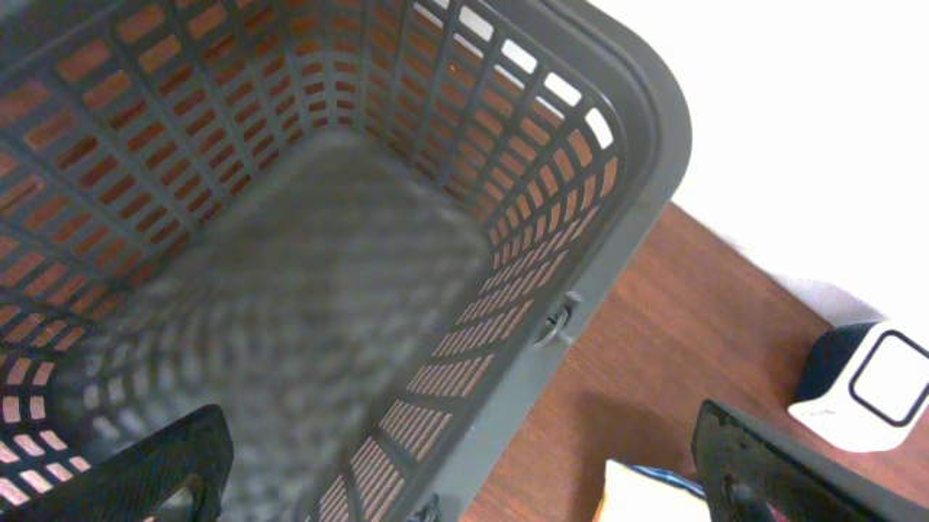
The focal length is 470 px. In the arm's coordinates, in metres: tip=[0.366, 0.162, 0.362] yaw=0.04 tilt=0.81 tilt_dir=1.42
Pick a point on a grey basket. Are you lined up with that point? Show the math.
Grey basket: at (456, 128)
Where the gripper would land if lowered vertically: (389, 424)
Error right in the image ≈ 0.040 m
Error up in the image ≈ 0.241 m
Image right, in the arm's axes = (cos(yaw), sin(yaw)) = (cos(0.04), sin(0.04)) = (0.999, 0.040)
Image up, in the arm's axes = (-sin(yaw), cos(yaw)) = (-0.040, 0.999)
Move = error right × image right + error up × image up = 0.040 × (0.999, 0.040) + 0.241 × (-0.040, 0.999) = (0.030, 0.242) m
Goal = tip + move = (0.366, 0.162) + (0.030, 0.242) = (0.396, 0.404) m
Distance to move = √(0.030² + 0.242²) = 0.244 m
Lined up (within 0.02 m)? 0.244 ≥ 0.02, so no
